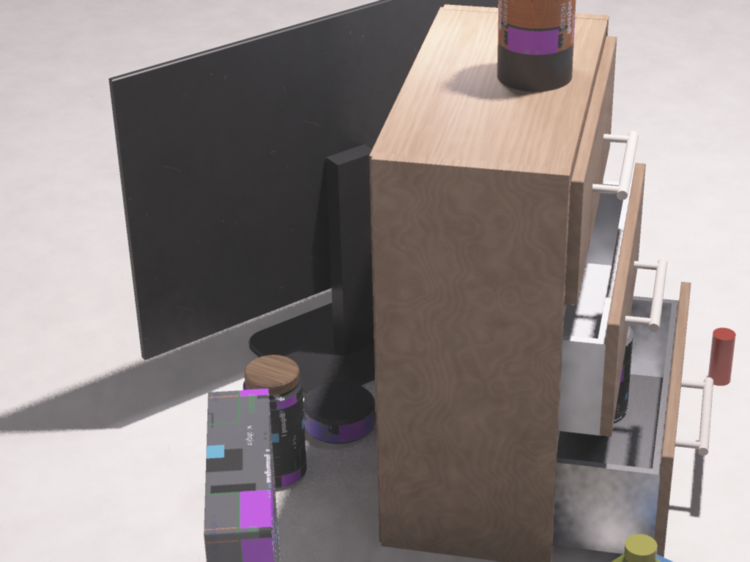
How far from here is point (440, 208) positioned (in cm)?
149.1

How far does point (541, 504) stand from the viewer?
1.65 m

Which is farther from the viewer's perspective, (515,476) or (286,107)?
(286,107)

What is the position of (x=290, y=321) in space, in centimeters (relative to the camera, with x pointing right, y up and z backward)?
(-11.0, -5.3, -208.5)

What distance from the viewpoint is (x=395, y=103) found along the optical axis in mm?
1579

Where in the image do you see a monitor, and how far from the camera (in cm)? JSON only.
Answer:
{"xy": [265, 184], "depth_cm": 185.6}

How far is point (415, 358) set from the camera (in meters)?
1.59

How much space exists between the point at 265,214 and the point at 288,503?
1.107 feet

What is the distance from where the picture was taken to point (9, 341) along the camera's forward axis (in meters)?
2.08

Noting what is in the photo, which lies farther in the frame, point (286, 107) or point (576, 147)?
point (286, 107)

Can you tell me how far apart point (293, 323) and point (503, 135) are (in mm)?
639

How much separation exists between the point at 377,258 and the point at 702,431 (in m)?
0.45

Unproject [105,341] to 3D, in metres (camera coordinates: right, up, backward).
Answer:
(-0.348, -0.078, -2.073)

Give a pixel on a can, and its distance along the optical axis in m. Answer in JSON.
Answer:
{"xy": [339, 412], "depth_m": 1.873}

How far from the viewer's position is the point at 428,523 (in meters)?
1.70

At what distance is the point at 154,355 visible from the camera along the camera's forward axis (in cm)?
186.8

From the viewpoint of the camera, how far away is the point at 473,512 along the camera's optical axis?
167.3 centimetres

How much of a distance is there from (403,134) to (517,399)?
28.7 centimetres

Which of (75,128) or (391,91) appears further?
(75,128)
